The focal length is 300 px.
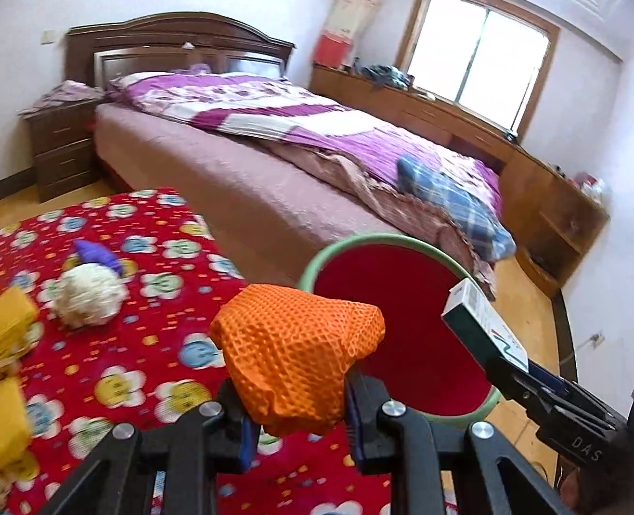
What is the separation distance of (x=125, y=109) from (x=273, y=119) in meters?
0.887

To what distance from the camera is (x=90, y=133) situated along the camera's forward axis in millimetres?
1179

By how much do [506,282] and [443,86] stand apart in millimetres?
2311

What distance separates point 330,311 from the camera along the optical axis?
107mm

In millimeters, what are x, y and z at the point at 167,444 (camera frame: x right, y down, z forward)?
(-39, 48, 59)

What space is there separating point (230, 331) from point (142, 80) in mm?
1743

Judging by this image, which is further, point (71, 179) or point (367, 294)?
point (71, 179)

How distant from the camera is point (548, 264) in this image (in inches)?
73.03

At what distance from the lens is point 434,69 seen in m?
2.655

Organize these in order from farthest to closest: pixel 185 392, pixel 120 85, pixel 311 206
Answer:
pixel 120 85, pixel 311 206, pixel 185 392

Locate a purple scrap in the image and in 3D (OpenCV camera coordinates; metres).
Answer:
(101, 255), at (-0.204, -0.005, 0.227)

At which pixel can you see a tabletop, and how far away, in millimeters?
[118,368], 172 millimeters

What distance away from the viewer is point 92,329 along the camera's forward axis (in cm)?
18.8

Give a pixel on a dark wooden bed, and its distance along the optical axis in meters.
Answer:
(262, 152), 0.912 meters

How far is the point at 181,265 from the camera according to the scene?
27.5cm

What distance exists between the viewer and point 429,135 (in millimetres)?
2579

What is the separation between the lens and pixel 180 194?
87.9 cm

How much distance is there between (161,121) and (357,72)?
2575mm

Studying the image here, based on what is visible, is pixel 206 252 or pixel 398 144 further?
pixel 398 144

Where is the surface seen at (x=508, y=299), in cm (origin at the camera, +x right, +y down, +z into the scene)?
(116.7, 23.4, 151.5)
